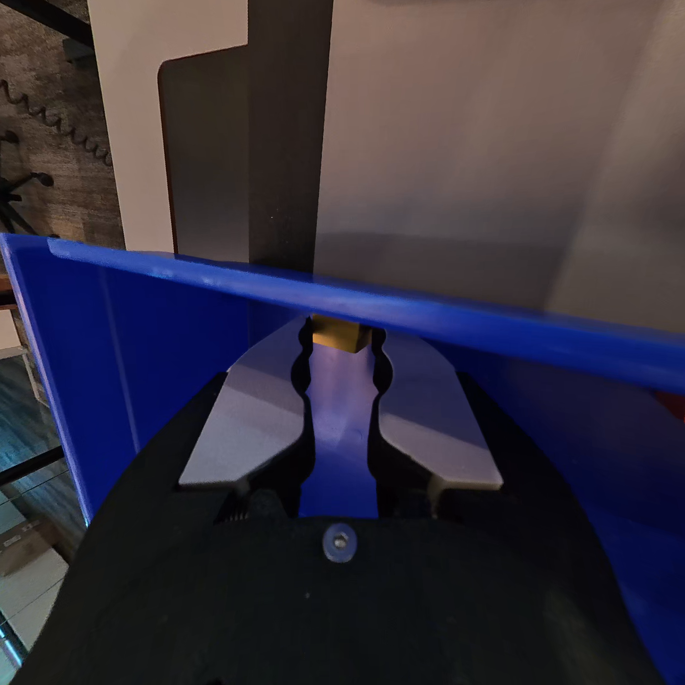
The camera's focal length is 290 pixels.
Compute the depth of the surface at (14, 283) in camera coordinates. Measure in inches. -> 3.9 inches or so.
With the surface at (236, 488) as zero, what's the depth of the surface at (16, 650), in inches? -> Looks like 131.7 inches.
Of the surface at (160, 47) and the surface at (622, 428), is the latter farther from the camera? Yes or no? -> no
What is the distance between the camera and the surface at (585, 201), in inches? -> Close to 4.1 inches.
What is the distance between the camera and the surface at (388, 33), in inches? -> Around 4.6 inches.
